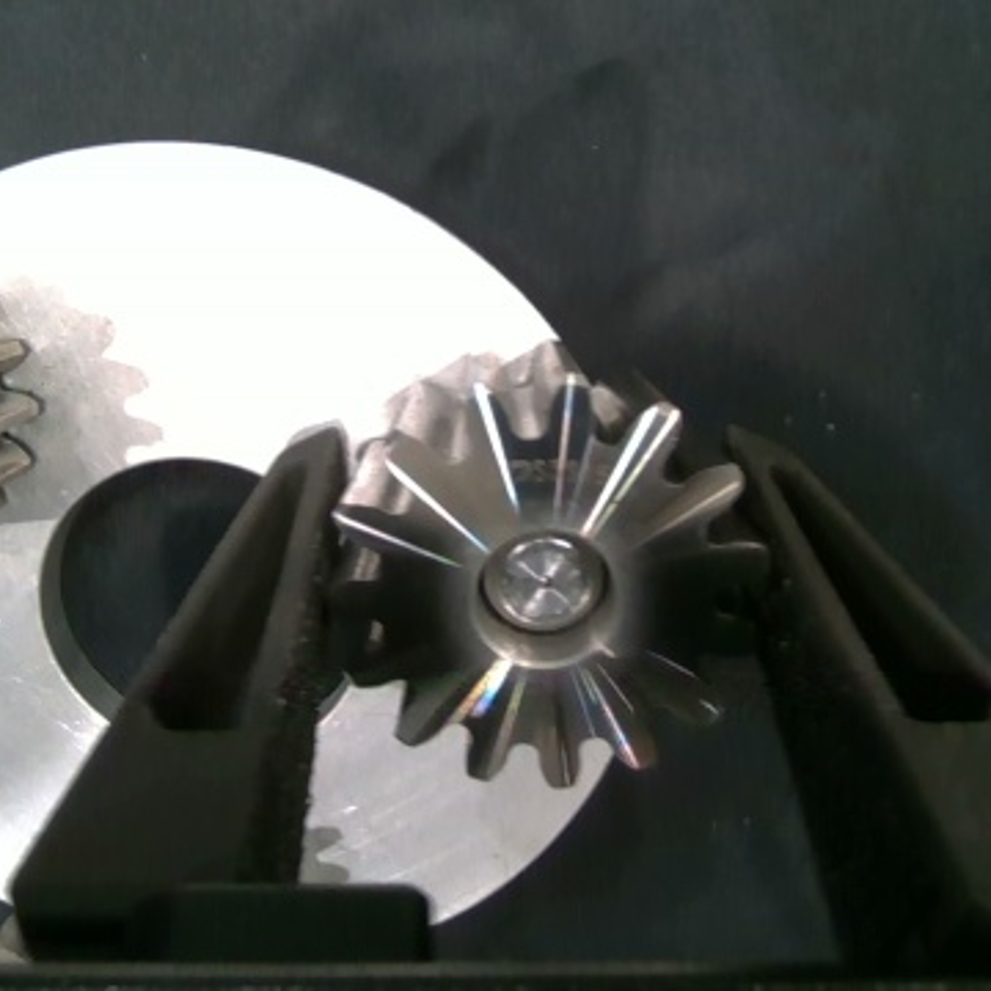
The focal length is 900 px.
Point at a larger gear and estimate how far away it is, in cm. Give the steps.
Pixel: (549, 595)
Edge pixels: (354, 483), (704, 651)
Span in pixels = √((704 - 354)² + (651 - 483)²) = 388 px
Real span ≈ 4.4 cm
Distance = focal length · real span / span in pixels = 900 · 4.4 / 388 = 10.2 cm
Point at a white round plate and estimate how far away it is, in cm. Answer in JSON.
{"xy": [243, 276], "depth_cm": 11.9}
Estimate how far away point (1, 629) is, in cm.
14.0
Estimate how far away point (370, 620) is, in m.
0.100
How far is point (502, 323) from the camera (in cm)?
11.9
